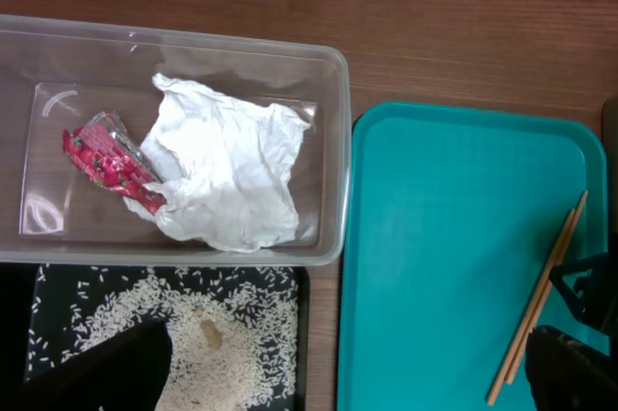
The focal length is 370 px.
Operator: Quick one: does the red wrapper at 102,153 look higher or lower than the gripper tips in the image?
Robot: higher
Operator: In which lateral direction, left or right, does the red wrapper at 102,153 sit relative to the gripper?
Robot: left
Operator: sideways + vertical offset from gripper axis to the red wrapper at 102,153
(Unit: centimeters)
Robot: 23.0 to the left, 3.3 down
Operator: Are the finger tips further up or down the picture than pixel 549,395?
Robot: up
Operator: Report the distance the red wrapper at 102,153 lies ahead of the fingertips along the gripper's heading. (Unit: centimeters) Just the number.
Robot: 25.9
